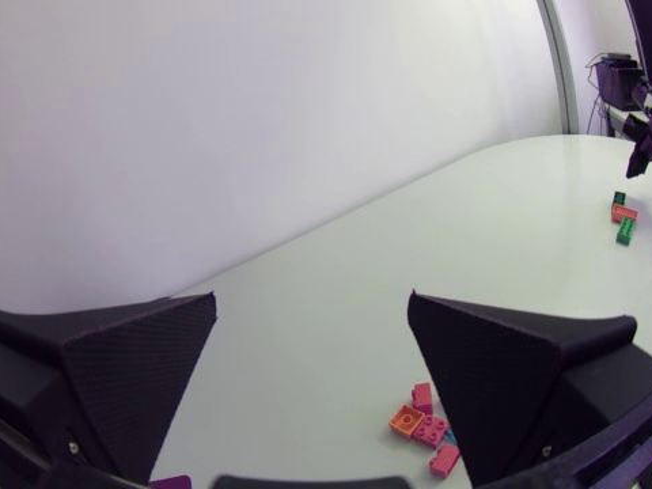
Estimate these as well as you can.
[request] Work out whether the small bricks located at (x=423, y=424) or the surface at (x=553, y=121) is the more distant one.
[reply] the surface at (x=553, y=121)
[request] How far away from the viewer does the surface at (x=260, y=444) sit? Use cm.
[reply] 35 cm
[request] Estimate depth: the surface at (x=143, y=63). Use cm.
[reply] 53 cm
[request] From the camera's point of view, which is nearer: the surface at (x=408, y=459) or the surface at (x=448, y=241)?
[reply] the surface at (x=408, y=459)
